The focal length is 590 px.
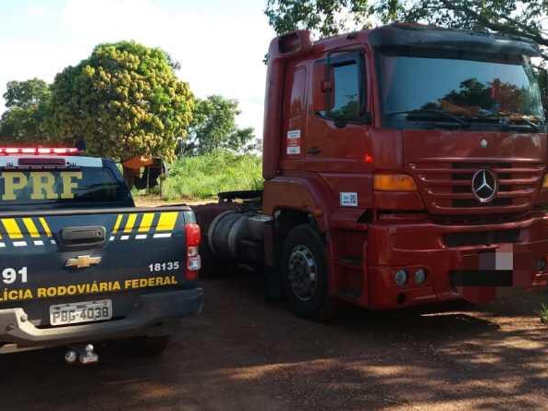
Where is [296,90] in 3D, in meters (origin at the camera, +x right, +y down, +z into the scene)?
(0.24, -1.23, 6.26)

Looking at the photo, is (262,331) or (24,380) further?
(262,331)

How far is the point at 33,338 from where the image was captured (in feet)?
12.2

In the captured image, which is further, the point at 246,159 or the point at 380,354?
the point at 246,159

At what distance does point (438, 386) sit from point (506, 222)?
1.95m

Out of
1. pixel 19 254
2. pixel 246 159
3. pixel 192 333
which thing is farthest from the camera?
pixel 246 159

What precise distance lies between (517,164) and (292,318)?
2706 millimetres

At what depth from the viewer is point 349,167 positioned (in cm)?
542

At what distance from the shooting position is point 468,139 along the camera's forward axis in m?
5.19

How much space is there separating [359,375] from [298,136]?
2.67 metres

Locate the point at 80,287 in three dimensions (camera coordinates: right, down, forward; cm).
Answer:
(-130, 56, 395)

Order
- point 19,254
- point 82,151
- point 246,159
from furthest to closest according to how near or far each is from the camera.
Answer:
point 246,159, point 82,151, point 19,254

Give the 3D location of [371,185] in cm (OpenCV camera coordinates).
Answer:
(86, -18, 515)

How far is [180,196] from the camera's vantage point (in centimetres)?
2503

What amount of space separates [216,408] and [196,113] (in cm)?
3533

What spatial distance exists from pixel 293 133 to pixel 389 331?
2.26 m

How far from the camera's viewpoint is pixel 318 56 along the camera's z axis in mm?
5907

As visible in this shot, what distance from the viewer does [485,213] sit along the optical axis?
5.33m

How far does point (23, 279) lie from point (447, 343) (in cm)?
365

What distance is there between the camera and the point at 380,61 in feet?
17.0

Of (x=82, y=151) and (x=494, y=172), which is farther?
(x=82, y=151)

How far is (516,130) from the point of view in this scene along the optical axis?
18.1ft

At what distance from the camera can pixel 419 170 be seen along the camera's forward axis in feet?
16.6
